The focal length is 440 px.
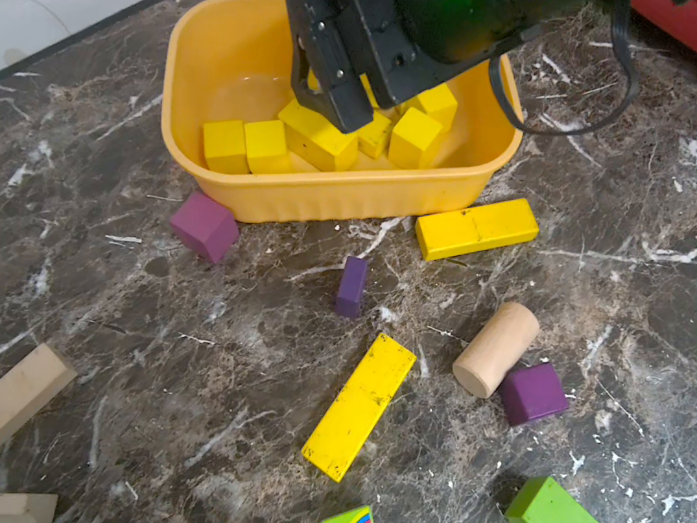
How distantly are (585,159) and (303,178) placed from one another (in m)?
0.258

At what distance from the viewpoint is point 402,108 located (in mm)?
377

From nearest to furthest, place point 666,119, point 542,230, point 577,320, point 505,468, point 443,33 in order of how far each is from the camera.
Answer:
point 443,33 < point 505,468 < point 577,320 < point 542,230 < point 666,119

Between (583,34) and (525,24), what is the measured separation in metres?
0.331

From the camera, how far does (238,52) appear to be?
38.1cm

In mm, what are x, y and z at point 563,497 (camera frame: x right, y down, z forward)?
(125, 127, 233)

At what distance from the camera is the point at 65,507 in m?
0.257

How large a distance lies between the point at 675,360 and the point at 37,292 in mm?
459

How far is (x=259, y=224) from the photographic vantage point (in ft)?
1.133

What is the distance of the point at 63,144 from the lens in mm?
375

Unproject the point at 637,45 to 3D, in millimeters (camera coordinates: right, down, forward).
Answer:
(294, -204, 446)

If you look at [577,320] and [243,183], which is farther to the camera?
[577,320]

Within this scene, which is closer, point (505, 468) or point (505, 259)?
point (505, 468)

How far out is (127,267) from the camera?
0.328m

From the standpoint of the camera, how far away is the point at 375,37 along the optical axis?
22.0 cm

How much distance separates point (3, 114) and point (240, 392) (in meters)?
0.300

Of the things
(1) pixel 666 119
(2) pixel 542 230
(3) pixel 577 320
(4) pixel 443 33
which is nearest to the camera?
(4) pixel 443 33

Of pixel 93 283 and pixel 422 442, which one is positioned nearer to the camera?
pixel 422 442

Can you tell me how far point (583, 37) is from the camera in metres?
0.448

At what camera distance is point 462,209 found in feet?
1.107

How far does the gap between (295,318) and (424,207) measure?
0.402 feet

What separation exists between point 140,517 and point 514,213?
319 mm

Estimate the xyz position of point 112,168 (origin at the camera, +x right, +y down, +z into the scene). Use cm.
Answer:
(-18.4, -6.7, 36.6)
